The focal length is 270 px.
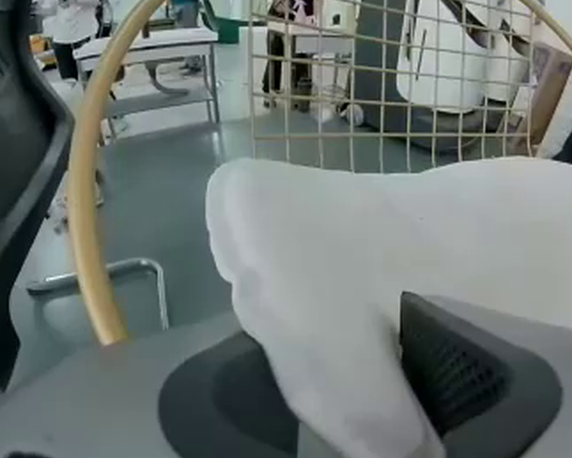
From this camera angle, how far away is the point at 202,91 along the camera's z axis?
145.9 cm

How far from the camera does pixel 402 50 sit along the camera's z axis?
3.102 feet

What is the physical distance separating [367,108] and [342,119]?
238 millimetres

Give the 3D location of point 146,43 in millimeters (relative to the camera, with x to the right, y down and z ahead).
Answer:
(-709, -810, 1046)

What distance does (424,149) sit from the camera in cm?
113.0

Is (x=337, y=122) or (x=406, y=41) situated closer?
(x=406, y=41)

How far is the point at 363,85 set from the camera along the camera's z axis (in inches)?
47.65

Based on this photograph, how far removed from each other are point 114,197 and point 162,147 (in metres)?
0.42

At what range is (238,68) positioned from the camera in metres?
3.19

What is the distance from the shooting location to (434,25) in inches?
30.71

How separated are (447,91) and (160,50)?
4.513ft

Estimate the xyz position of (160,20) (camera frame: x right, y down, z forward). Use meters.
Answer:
(-1.791, -2.514, 2.762)

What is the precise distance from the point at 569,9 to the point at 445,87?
1295 mm

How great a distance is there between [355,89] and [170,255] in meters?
1.17

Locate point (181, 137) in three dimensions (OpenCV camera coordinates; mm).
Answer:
(-585, -473, 1409)

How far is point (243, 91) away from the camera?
2478mm

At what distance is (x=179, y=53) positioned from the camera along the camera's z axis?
1136 mm

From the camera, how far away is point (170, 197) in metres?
1.03

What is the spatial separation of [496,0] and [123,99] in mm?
2021

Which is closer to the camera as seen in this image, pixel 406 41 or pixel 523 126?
pixel 406 41
